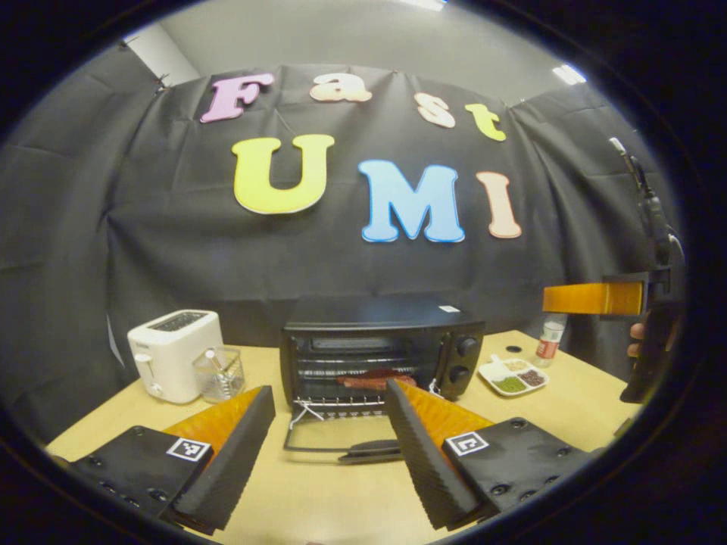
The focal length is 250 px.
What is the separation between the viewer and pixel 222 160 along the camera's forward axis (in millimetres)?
645

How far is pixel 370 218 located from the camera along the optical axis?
74.7 cm

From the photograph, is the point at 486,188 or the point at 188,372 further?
the point at 486,188

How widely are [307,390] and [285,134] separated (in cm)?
88.4

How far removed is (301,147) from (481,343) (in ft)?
2.671

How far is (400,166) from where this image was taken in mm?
771

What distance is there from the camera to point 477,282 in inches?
32.24

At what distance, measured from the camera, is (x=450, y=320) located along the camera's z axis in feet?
1.325

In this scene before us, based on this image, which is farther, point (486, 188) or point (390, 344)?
point (486, 188)

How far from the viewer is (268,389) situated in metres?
0.128

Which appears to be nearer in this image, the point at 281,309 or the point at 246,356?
the point at 246,356

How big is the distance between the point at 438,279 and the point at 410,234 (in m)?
0.194

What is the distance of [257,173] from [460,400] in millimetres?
902

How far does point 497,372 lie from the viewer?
490 mm

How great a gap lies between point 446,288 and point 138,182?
1201 millimetres

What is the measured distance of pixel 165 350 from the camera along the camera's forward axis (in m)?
0.294

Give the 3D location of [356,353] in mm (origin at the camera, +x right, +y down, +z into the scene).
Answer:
(-13, 234, 590)

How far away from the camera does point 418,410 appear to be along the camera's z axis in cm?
10.5

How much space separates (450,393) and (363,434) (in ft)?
0.627

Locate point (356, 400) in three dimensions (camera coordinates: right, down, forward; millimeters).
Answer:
(-4, 270, 397)

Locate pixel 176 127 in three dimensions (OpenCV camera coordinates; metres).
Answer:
(-0.719, -0.699, 0.587)
